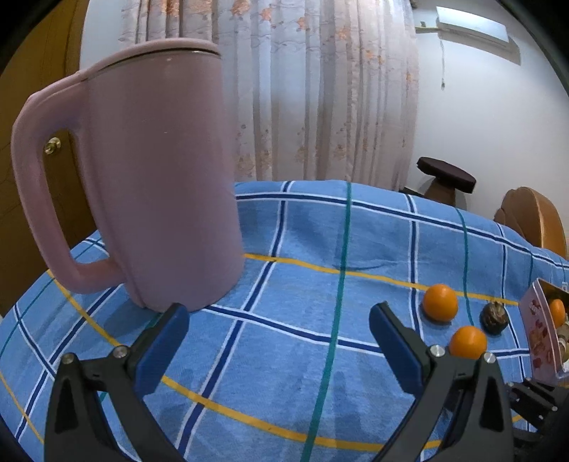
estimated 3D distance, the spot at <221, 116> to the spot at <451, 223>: 26.6 centimetres
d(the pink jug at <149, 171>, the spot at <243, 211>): 16.3 centimetres
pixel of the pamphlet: No pamphlet visible
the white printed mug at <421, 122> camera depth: Not in the image
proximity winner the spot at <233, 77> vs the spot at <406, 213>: The spot at <406, 213>
